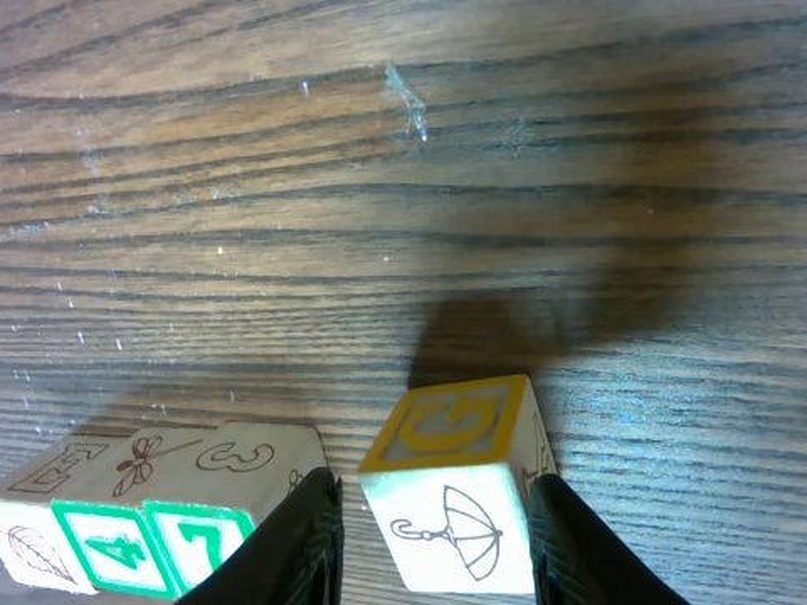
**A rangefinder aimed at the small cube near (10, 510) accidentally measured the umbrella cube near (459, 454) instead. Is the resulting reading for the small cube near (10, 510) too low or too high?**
too low

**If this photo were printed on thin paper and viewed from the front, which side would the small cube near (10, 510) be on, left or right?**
left

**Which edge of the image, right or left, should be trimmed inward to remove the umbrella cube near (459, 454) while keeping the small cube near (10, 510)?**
right

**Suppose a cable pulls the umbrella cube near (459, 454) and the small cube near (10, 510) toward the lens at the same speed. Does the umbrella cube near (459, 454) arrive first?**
yes

